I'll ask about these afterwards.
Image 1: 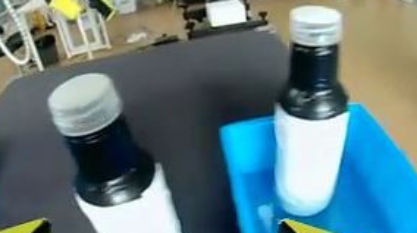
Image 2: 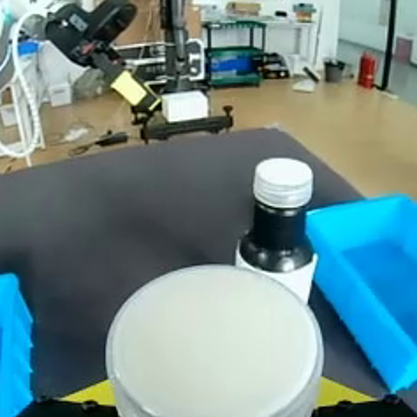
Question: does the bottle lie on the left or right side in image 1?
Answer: left

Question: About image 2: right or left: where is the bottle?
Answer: right

